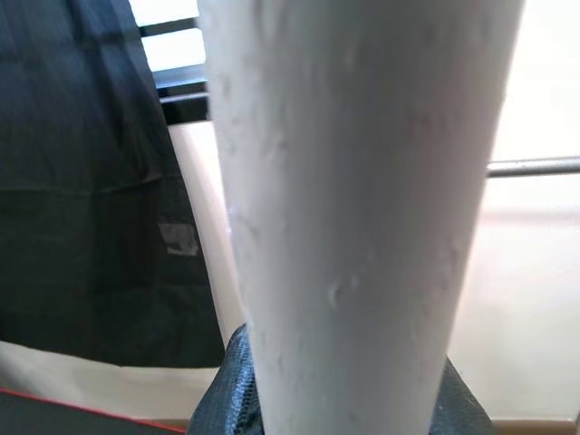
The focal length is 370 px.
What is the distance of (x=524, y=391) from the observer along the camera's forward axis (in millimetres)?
876

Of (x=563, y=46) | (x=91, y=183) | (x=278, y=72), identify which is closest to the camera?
(x=278, y=72)

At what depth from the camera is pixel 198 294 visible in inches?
27.83

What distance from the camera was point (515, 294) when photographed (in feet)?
2.317

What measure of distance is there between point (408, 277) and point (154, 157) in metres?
0.547

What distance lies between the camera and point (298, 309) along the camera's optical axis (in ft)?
0.236

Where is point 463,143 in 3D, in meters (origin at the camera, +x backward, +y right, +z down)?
(-0.061, 0.029, -0.012)

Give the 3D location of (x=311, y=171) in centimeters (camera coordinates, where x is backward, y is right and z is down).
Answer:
(-6.1, 0.4, -0.7)

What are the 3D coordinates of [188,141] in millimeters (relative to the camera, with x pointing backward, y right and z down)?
(-559, -155, -109)

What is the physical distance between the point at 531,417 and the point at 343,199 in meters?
1.097

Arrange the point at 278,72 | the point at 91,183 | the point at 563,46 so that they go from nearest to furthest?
the point at 278,72, the point at 563,46, the point at 91,183

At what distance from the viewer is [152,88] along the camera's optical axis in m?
0.506

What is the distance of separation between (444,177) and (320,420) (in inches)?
2.28

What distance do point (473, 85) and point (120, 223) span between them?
0.652 m

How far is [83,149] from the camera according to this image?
0.546m

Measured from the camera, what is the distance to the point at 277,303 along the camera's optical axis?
75 mm

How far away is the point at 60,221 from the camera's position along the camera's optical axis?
63.9 centimetres

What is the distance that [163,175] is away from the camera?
57.3cm

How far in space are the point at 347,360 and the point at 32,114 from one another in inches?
24.20

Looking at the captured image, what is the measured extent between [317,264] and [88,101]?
21.63 inches

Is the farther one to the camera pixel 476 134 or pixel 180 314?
pixel 180 314

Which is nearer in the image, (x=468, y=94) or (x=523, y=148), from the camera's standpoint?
(x=468, y=94)

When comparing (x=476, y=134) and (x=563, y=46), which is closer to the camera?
(x=476, y=134)
